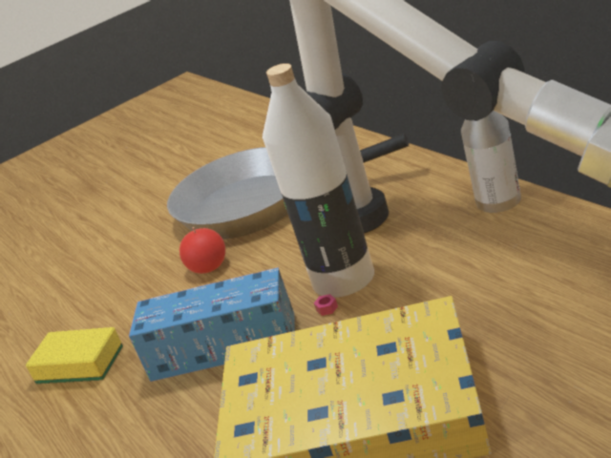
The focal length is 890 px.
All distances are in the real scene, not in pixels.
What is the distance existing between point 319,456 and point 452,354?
0.178 metres

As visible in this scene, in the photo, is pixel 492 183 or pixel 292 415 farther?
pixel 492 183

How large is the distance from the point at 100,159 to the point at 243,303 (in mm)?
842

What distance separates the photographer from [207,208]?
149.7cm

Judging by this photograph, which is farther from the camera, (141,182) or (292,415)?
(141,182)

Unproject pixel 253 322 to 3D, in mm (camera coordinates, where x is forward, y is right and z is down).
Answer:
(1093, -64, 115)

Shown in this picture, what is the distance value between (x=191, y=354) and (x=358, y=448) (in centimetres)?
31.4

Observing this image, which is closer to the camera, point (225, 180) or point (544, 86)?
point (544, 86)

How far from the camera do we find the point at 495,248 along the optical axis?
3.867 feet

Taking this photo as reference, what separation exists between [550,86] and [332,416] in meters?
0.426

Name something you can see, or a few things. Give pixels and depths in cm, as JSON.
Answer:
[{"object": "pan", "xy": [242, 192], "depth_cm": 151.3}, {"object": "bottle", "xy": [492, 163], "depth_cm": 121.1}]

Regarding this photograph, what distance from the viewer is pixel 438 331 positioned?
977 millimetres

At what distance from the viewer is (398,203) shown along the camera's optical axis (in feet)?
4.418

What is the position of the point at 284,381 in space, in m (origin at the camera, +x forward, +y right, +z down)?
(0.977, -0.022, 0.167)

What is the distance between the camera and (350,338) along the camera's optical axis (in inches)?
39.73

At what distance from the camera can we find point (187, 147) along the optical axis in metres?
1.754

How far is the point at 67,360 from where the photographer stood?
116.9cm

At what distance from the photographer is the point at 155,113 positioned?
1.969 metres
